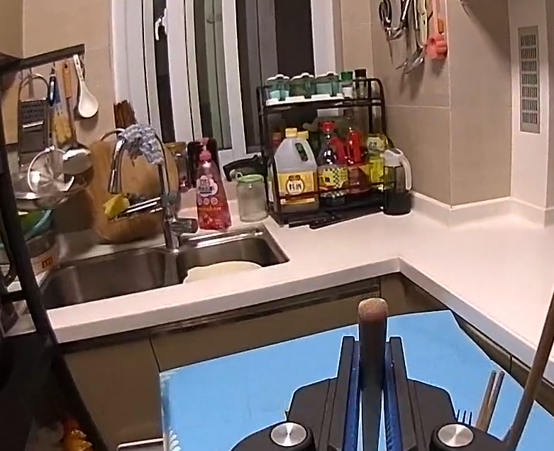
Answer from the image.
What is the depth value of the point at <23, 64>? -> 1168 millimetres.
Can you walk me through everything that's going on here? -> A gripper with dark jaws is in the foreground, with a round-ended brown stick standing between them above a bright blue surface. Behind it is a pale corner counter with a double metal sink, a pink pump bottle, a glass jar and a black rack full of bottles. Utensils hang on the walls, and a window sits behind the counter.
Depth estimate for the point at <495, 150>, please. -> 1086 millimetres.
If you measured from the camera, how much farther would the point at <362, 297> be than the blue mat at pixel <245, 395>? -> 327 millimetres.
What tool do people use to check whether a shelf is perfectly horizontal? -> A spirit level
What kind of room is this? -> It's a kitchen, with a pale countertop, a sink and a rack of bottles.
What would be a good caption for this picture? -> A robot gripper works in a home kitchen with a corner counter and a double sink.
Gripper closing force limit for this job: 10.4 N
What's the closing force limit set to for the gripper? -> The gripper's closing force limit is set to 10.4 N.
